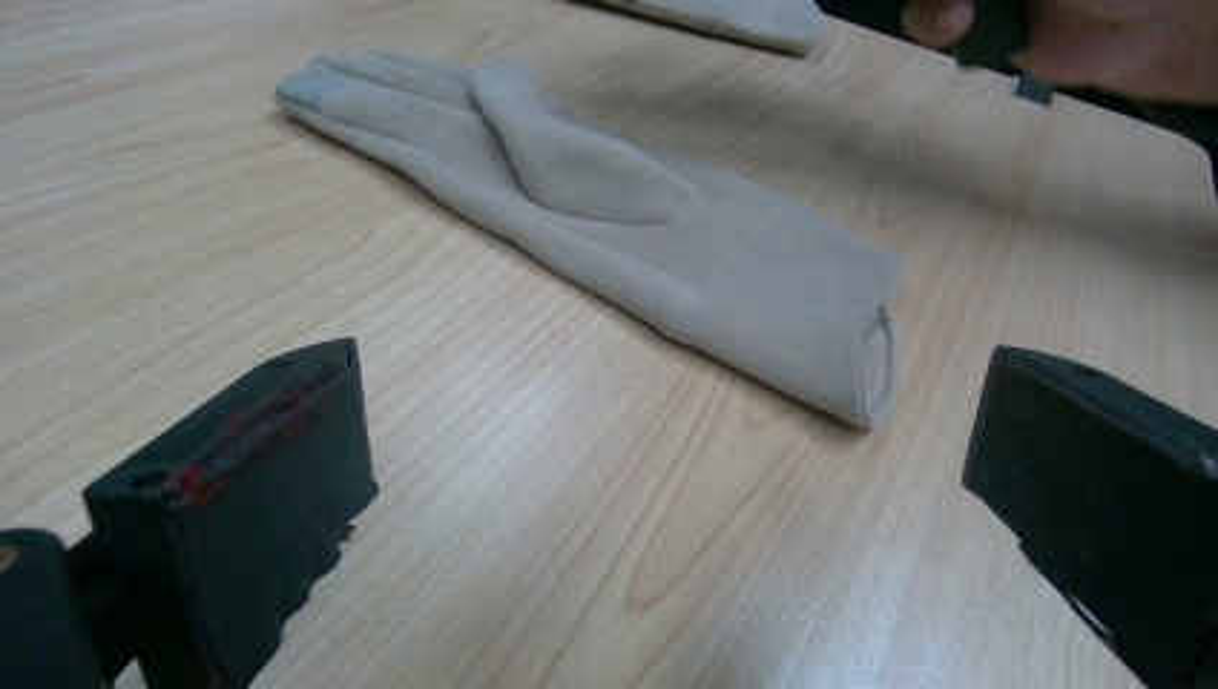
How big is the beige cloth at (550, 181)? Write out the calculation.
Physical span ≈ 23.7 cm
Edges: (311, 65), (895, 348)
Span in pixels = √((895 - 311)² + (348 - 65)²) = 649 px
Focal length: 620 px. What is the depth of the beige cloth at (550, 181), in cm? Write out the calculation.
Distance from the camera = focal length · physical span / span in pixels = 620 · 23.7 / 649 = 22.6 cm
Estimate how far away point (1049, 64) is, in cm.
22.3
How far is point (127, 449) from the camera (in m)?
0.13
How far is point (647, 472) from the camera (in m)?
0.15
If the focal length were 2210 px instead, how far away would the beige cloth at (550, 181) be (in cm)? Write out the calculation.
Distance from the camera = focal length · physical span / span in pixels = 2210 · 23.7 / 649 = 80.7 cm
